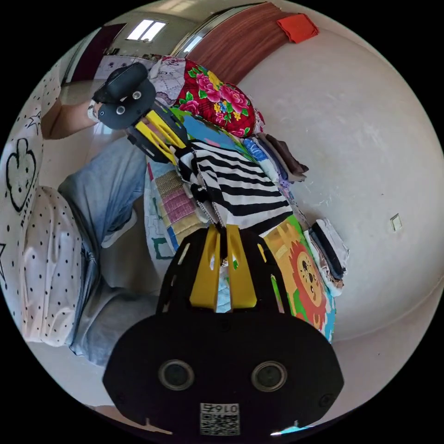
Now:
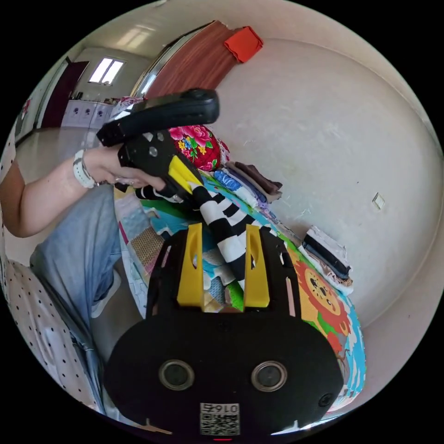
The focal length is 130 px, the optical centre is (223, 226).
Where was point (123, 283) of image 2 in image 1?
[138, 221]
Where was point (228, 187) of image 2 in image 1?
[254, 156]
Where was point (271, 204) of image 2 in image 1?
[292, 184]
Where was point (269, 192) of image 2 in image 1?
[292, 171]
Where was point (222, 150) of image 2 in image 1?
[257, 120]
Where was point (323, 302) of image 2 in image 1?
[306, 286]
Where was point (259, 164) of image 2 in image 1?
[291, 142]
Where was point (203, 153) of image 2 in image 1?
[237, 119]
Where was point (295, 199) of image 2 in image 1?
[317, 187]
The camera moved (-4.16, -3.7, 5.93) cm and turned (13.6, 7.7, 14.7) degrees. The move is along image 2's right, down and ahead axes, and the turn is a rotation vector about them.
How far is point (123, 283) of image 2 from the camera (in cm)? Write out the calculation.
Match in image 1: (138, 221)
Lens distortion: too large to triangulate
Estimated depth ≈ 61.0 cm
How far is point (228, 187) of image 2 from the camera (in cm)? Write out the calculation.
Match in image 1: (254, 156)
Lens distortion: too large to triangulate
Estimated depth ≈ 88.8 cm
